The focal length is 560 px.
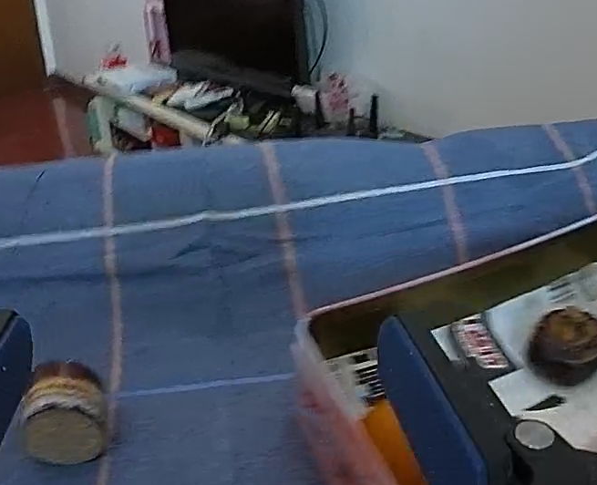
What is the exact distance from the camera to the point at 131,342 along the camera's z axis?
259mm

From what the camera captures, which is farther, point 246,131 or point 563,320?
point 246,131

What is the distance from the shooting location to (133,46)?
2.621 meters

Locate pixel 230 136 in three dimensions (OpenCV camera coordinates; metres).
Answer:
(-0.180, -0.282, 1.464)

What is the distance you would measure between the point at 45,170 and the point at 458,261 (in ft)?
0.774

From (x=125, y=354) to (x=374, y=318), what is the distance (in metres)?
0.117

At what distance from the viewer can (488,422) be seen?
84 mm

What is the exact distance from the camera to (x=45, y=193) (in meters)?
0.286

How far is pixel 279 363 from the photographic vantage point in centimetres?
25.4

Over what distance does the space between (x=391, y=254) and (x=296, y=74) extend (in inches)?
52.55

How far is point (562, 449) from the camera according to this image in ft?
0.252

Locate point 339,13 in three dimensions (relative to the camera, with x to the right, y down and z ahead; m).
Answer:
(0.132, -0.643, 1.499)

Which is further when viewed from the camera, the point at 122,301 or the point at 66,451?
the point at 122,301

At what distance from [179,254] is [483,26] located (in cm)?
113.0

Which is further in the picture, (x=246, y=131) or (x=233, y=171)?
(x=246, y=131)

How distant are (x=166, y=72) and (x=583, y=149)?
76.68 inches

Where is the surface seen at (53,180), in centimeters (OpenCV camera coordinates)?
(-13.7, -3.3, 29.1)

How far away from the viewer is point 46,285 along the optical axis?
10.49 inches

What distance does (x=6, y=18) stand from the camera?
11.618 feet

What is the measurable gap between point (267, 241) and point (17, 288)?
0.133m

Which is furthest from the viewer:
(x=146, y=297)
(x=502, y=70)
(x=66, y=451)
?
(x=502, y=70)

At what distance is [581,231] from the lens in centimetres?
26.0

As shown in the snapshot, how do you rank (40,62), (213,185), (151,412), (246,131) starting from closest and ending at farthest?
(151,412), (213,185), (246,131), (40,62)
